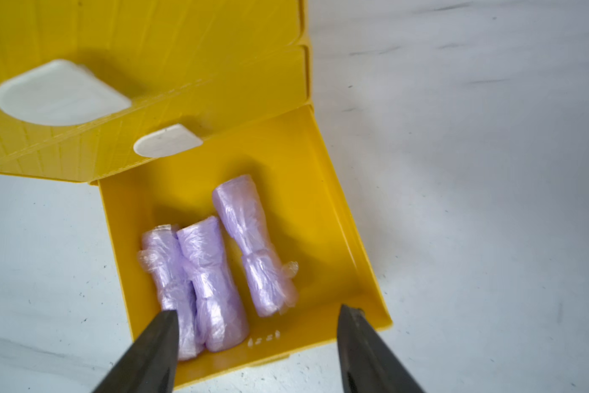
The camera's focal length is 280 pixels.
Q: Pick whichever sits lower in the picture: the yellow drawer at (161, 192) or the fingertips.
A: The fingertips are lower in the picture.
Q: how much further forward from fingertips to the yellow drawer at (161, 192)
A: The remaining forward travel before the fingers are even with the yellow drawer at (161, 192) is 18.4 cm.
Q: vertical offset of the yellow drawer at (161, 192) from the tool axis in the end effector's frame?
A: In the gripper's own frame, the vertical correction needed to align with the yellow drawer at (161, 192) is 6.7 cm down.
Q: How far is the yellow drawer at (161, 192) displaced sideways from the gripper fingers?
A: The left-right offset of the yellow drawer at (161, 192) with respect to the end effector is 10.1 cm to the left.
